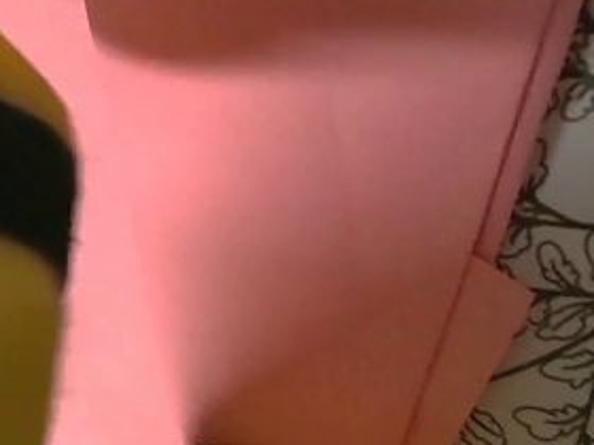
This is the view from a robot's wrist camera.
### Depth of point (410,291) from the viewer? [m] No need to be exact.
About 0.07 m from the camera.

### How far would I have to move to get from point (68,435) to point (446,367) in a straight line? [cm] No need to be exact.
Somewhere around 6 cm.

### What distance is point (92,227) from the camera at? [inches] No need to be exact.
It's about 4 in away.

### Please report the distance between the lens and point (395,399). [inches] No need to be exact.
About 3 in.

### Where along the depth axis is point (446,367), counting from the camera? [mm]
Looks like 75 mm.

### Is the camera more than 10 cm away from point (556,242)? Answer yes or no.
no

